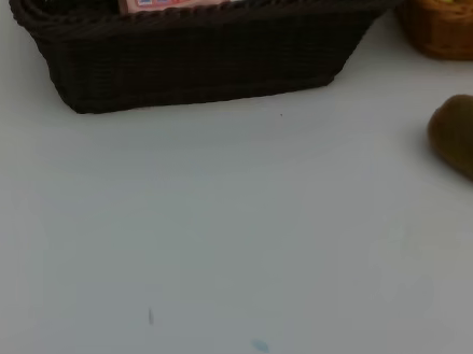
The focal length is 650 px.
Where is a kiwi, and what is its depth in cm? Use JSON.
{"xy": [463, 135], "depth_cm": 49.8}
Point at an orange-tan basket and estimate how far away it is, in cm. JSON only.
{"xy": [448, 33], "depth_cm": 56.2}
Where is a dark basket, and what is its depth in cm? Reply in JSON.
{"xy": [199, 60], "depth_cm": 51.0}
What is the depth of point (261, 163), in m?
0.52
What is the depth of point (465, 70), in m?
0.60
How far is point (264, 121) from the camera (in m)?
0.55
